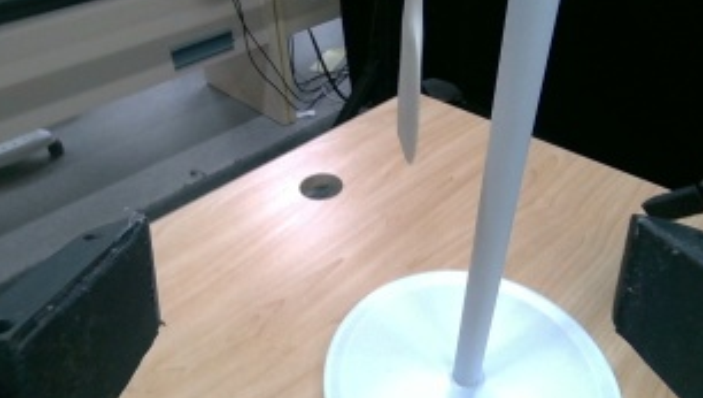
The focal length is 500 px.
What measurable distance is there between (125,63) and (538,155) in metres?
1.160

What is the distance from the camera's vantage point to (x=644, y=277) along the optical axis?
89mm

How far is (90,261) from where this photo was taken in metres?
0.074

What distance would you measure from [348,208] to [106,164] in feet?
4.623

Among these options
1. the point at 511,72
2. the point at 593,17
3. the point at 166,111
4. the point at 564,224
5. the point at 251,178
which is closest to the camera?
the point at 511,72

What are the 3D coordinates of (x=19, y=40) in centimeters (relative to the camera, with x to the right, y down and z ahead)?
(-78.7, -37.6, 113.9)

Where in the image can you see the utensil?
(410, 44)

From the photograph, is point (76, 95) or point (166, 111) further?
point (166, 111)

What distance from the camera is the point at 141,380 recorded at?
1.220 ft

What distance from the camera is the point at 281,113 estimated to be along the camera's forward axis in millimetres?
1807

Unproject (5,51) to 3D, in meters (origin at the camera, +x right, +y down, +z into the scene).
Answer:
(-0.815, -0.347, 1.130)

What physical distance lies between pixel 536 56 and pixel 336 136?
0.464 meters

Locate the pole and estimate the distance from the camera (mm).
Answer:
(508, 139), 228 mm

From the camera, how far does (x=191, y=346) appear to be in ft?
1.307

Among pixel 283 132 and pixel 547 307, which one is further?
pixel 283 132

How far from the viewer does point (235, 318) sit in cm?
42.0

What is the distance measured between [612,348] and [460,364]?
13.3 cm

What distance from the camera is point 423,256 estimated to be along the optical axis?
0.482 metres

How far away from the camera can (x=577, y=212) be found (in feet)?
1.721
